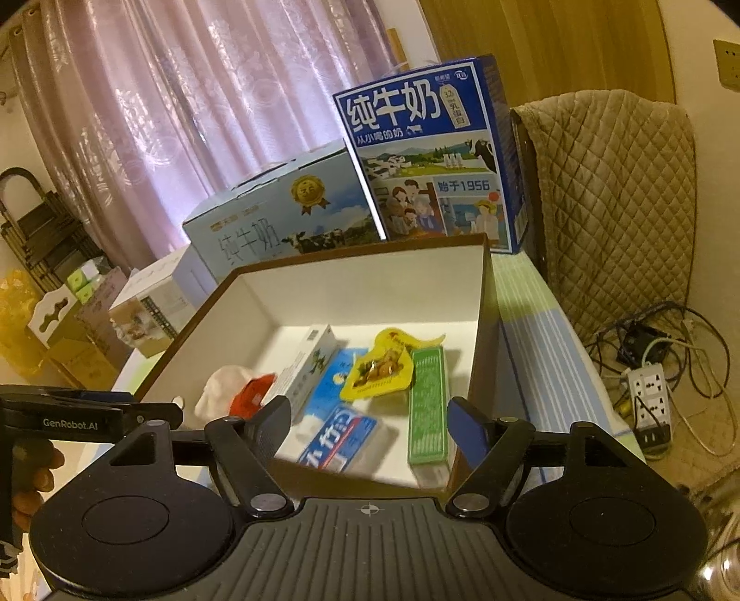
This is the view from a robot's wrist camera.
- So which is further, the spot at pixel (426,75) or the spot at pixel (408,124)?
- the spot at pixel (408,124)
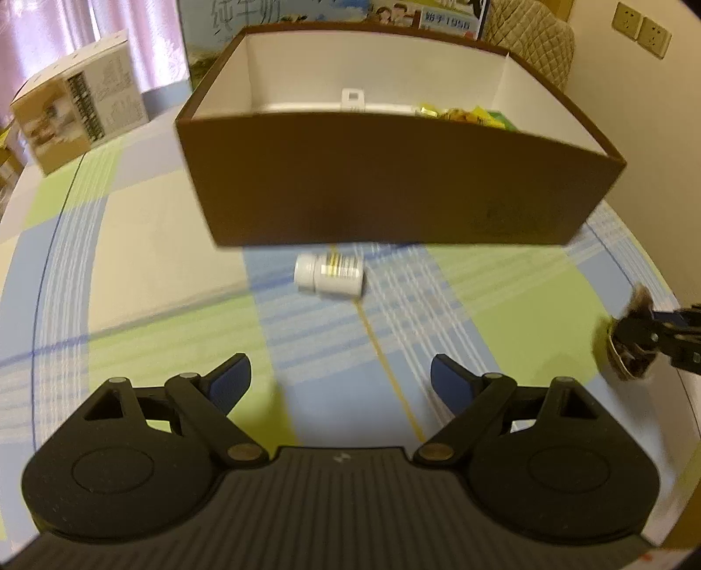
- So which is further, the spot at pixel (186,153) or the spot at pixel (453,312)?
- the spot at pixel (453,312)
